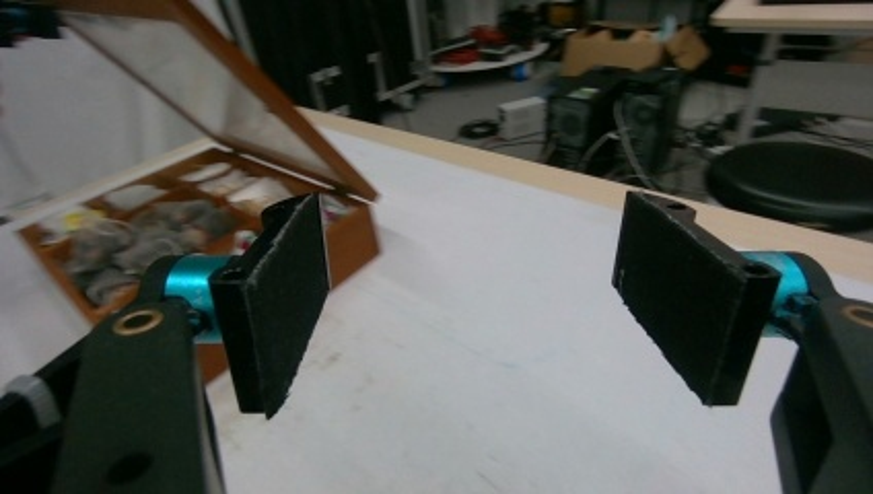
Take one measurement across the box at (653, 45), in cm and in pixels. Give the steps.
Actual size ≈ 71.2 cm
Edges: (566, 50), (703, 43)
Size in pixels = √((703 - 566)² + (50 - 43)²) = 137 px
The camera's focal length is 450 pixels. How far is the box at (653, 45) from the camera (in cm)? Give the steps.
Distance from the camera = focal length · actual size / size in pixels = 450 · 71.2 / 137 = 233.9 cm
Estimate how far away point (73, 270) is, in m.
0.34
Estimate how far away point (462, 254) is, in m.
0.38
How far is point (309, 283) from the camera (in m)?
0.10
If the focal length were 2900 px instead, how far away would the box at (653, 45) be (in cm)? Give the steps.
Distance from the camera = focal length · actual size / size in pixels = 2900 · 71.2 / 137 = 1507.2 cm
